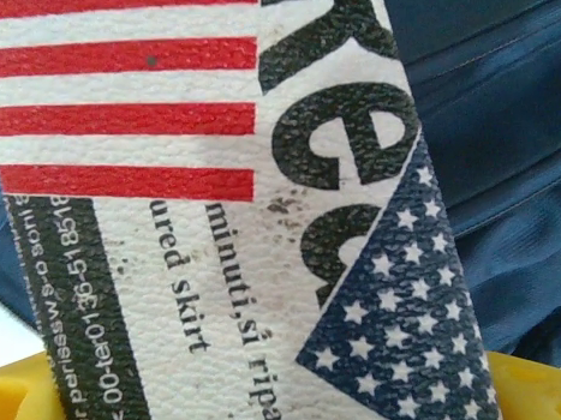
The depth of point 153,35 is 2.6 inches.
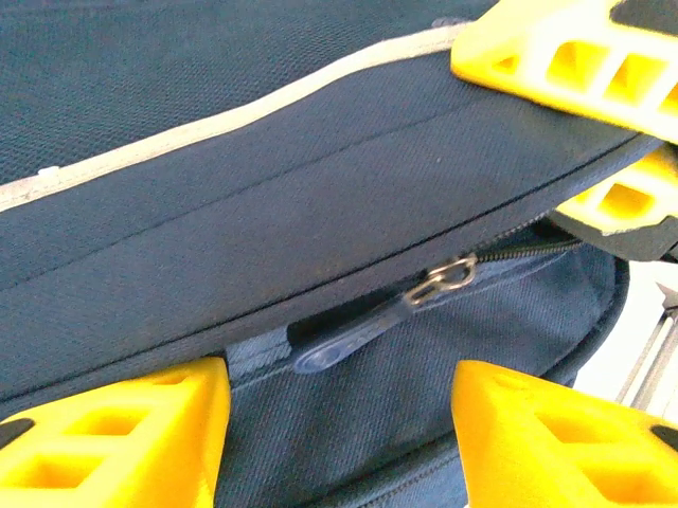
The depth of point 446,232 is 3.1 inches.
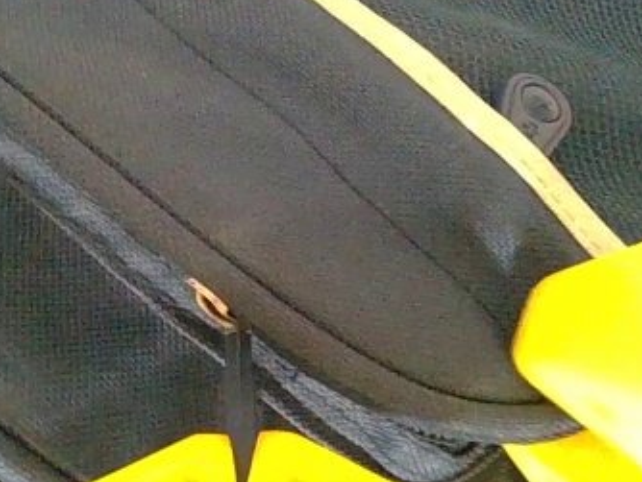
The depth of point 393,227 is 5.3 inches.
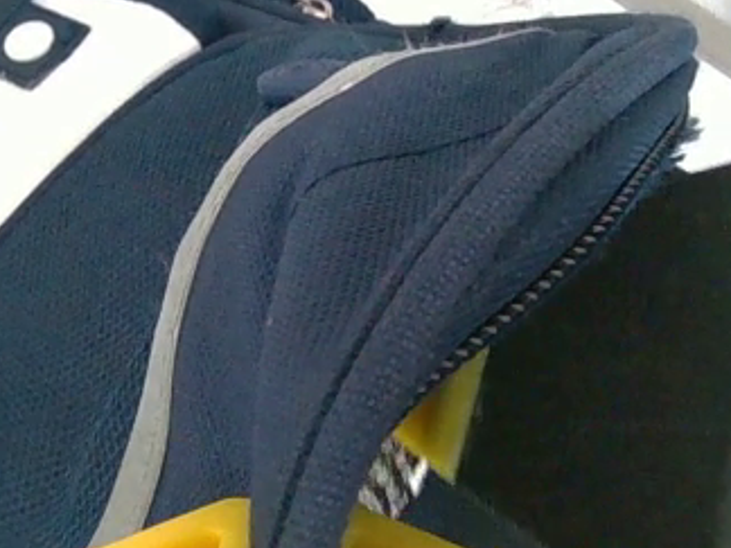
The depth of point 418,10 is 17.0 inches.
